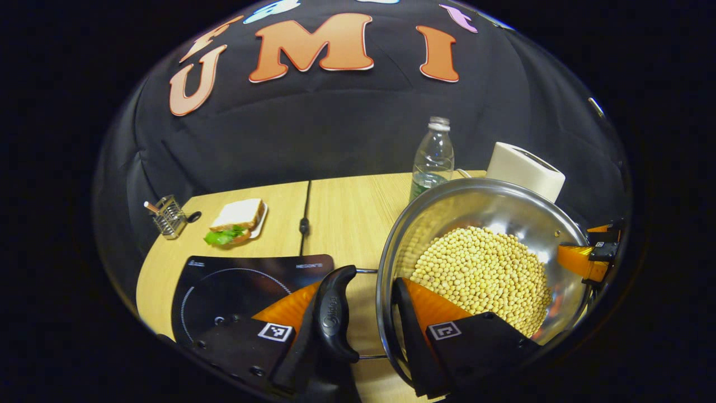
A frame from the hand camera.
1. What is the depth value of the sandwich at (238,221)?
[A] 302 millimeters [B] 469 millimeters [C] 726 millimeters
A
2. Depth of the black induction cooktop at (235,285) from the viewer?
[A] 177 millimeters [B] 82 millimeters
A
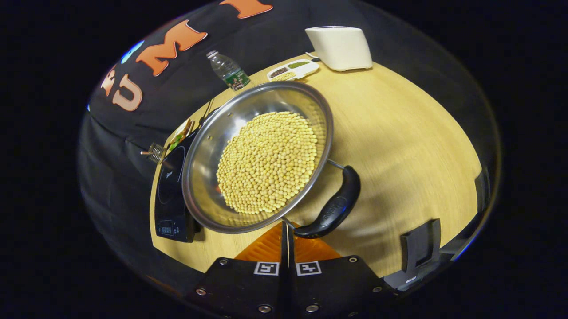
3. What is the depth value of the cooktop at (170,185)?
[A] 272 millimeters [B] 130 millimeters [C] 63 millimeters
A
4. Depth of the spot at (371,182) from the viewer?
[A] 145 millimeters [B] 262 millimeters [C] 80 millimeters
A
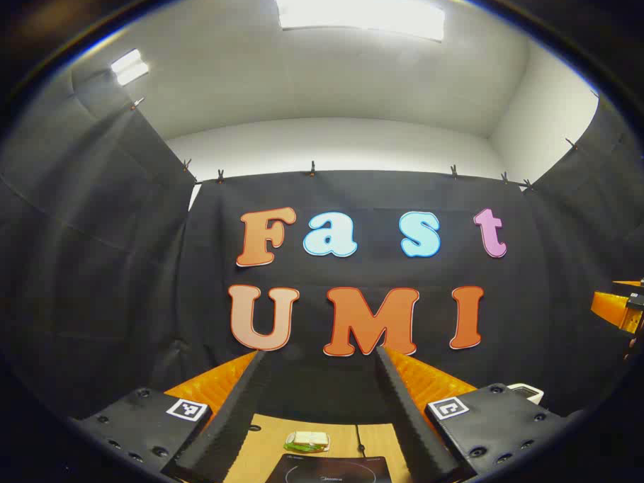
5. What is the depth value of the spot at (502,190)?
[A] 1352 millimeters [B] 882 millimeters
B
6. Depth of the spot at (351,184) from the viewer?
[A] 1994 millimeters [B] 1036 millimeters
B
